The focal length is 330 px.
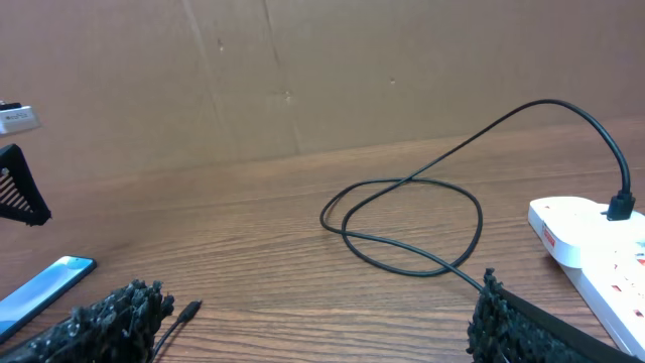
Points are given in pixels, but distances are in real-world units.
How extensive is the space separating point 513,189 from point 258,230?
0.34 meters

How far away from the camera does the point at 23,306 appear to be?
1.286 ft

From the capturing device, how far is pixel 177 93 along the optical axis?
0.64 metres

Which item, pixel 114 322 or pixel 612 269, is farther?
pixel 612 269

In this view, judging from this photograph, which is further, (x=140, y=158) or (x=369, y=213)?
(x=140, y=158)

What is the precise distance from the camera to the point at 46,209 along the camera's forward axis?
12.91 inches

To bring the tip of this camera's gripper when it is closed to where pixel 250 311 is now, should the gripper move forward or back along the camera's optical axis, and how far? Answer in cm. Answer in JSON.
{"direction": "forward", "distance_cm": 23.2}

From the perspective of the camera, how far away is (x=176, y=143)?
69.2 cm

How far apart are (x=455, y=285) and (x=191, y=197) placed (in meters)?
0.46

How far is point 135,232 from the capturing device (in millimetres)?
512

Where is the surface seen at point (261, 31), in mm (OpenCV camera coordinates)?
(-100, -255, 562)

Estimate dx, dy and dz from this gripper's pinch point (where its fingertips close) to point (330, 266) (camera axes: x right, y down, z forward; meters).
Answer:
(0.012, 0.061, 0.267)

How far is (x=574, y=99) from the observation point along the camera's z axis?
0.53 meters

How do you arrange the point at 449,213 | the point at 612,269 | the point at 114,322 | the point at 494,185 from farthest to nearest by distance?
1. the point at 494,185
2. the point at 449,213
3. the point at 612,269
4. the point at 114,322

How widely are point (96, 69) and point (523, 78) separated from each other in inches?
30.97

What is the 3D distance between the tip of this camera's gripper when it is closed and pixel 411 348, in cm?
20.8

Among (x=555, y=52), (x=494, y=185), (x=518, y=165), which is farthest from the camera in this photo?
(x=555, y=52)

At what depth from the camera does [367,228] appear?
406 millimetres

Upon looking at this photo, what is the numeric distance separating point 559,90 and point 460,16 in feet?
0.68

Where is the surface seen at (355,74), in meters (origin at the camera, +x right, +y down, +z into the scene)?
(0.062, -0.184, 0.569)

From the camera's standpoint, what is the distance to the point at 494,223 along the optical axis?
367 mm

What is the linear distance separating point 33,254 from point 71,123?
0.33m

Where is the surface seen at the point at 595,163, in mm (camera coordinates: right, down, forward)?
(363, -21, 426)

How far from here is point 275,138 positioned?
650 millimetres

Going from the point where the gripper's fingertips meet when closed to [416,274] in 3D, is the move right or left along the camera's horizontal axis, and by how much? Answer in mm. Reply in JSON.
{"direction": "right", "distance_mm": 97}
